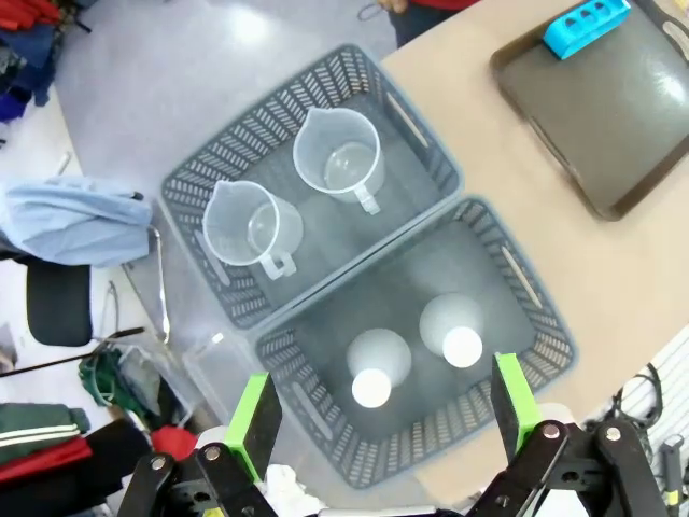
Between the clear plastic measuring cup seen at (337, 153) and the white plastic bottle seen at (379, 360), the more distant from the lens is the clear plastic measuring cup.
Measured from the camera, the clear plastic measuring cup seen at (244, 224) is 0.539 m away.
